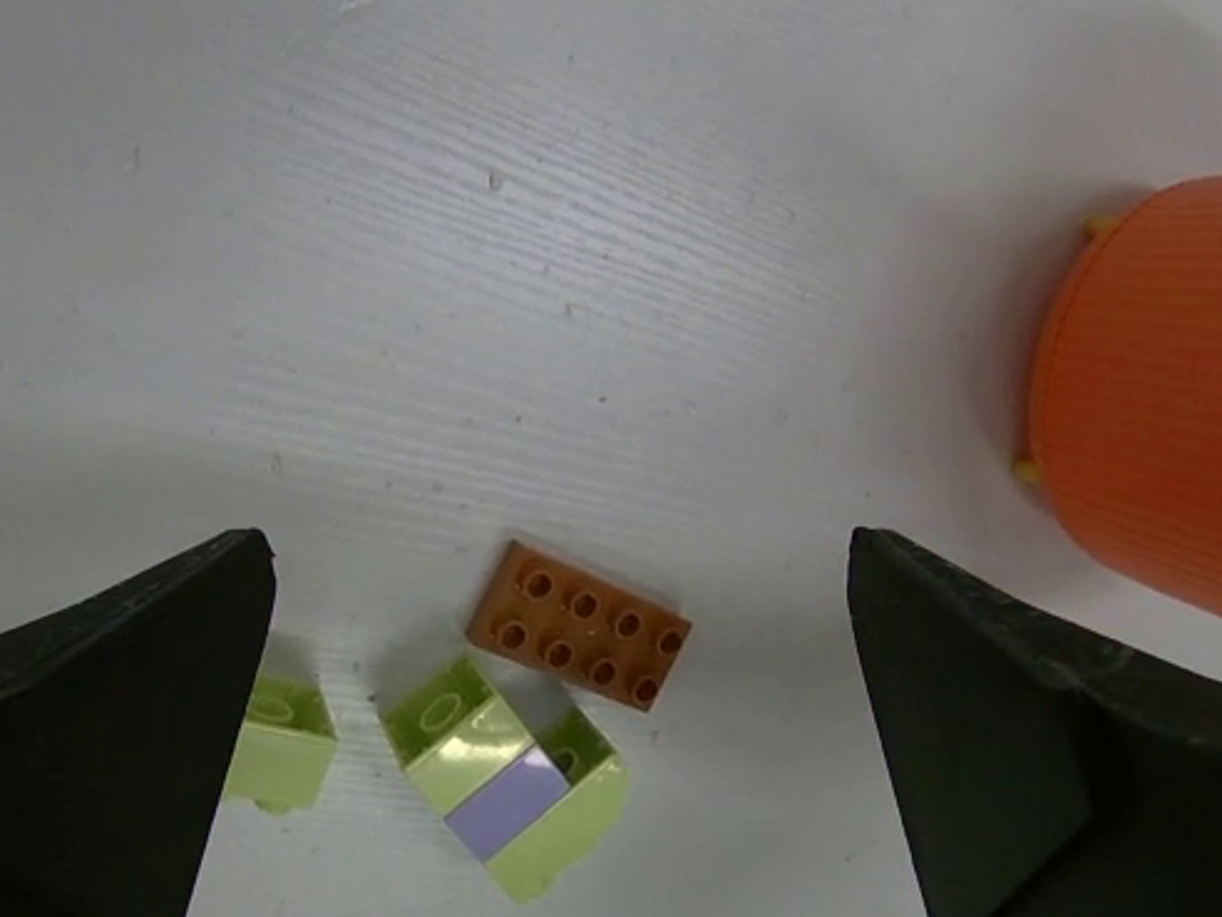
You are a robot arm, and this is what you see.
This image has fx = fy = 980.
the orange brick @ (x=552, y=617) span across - 3 centimetres
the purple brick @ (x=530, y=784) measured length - 3 centimetres
